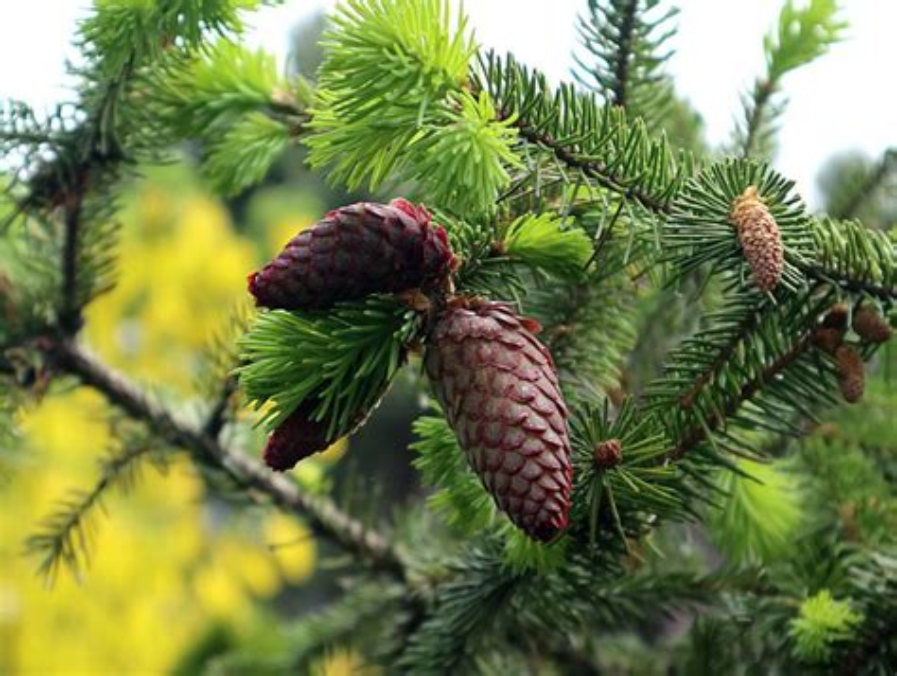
What's the distance from my viewpoint to the point at (x=769, y=250)? Roughly is fine. Don't use digits.
Answer:
Four hundred forty-one millimetres.
distance camera the thin branch at (x=231, y=459)
Roughly is fine. Don't use digits.
Answer:
Six hundred eighty-eight millimetres.
what is distance of the pine cone at (x=506, y=409) to the camera
Roughly is fine. Don't use digits.
Answer:
Four hundred thirty-one millimetres.
